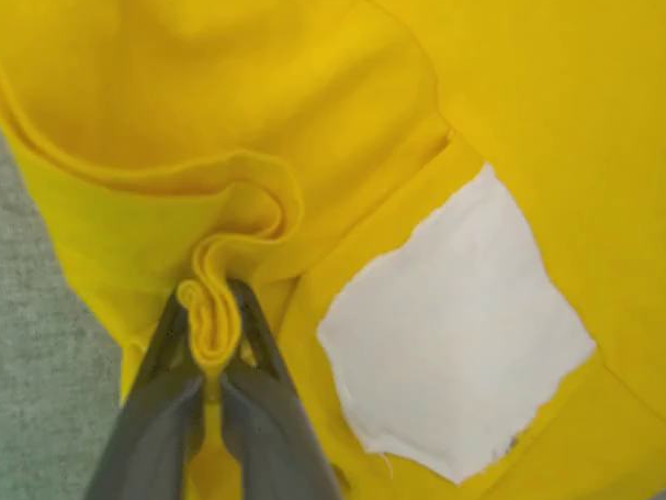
[INFO] 3D dist the spot at pixel (312, 187) to the spot at pixel (18, 482) (millimetres): 76
[INFO] nearest to cam (the spot at pixel (312, 187)|the spot at pixel (485, 376)): spot at pixel (312, 187)
[INFO] the spot at pixel (112, 121) distance to camera (millimetres): 82
[INFO] the spot at pixel (485, 376) ↔ the spot at pixel (416, 185) distance (millimetres): 48
[INFO] nearer of the spot at pixel (280, 201) and the spot at pixel (416, 185): spot at pixel (280, 201)
[INFO] lens-to-spot at pixel (18, 482) distance (millimetres): 87
[INFO] distance between the spot at pixel (112, 121) and the spot at pixel (280, 201) (millimetres): 32
